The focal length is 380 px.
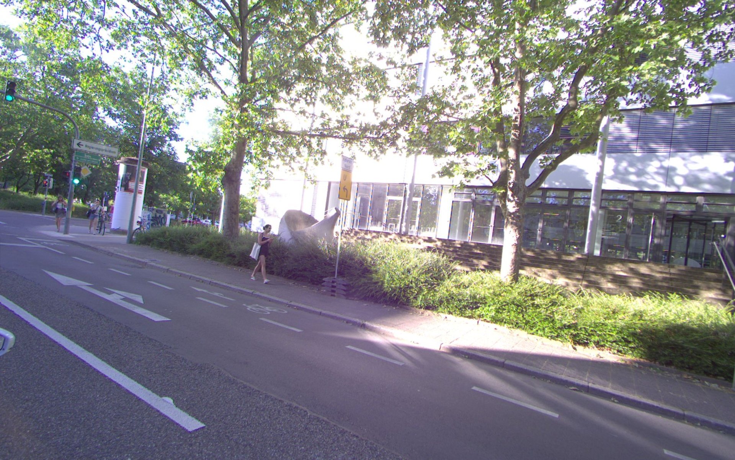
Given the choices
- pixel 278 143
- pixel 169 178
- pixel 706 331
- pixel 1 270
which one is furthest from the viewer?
pixel 169 178

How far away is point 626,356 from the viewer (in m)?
6.90

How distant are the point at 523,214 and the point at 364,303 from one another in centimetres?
420

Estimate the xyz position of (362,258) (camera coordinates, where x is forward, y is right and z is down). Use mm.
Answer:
(10386, -182, 477)

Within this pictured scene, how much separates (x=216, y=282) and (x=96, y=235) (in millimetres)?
13127

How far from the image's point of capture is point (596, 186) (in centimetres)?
1497

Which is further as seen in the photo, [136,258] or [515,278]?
[136,258]

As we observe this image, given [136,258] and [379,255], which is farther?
[136,258]

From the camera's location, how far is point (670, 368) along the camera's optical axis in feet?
21.1

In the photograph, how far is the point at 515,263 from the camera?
842cm

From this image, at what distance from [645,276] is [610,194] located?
22.0 ft

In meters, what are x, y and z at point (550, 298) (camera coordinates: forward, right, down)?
(8.03, 3.85, 1.20)

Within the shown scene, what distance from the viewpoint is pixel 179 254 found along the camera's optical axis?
14.3 metres

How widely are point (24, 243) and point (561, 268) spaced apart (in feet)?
61.9

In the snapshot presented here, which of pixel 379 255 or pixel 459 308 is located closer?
pixel 459 308

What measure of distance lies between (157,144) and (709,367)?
148 ft

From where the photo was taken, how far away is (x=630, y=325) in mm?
6968

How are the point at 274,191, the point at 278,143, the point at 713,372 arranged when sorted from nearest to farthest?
the point at 713,372, the point at 278,143, the point at 274,191

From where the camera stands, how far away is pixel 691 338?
21.4 ft

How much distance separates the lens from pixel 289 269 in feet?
36.4

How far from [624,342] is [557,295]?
1788mm

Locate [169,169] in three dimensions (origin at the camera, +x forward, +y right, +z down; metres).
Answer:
(43.39, -22.92, -7.82)

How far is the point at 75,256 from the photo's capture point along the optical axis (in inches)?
460
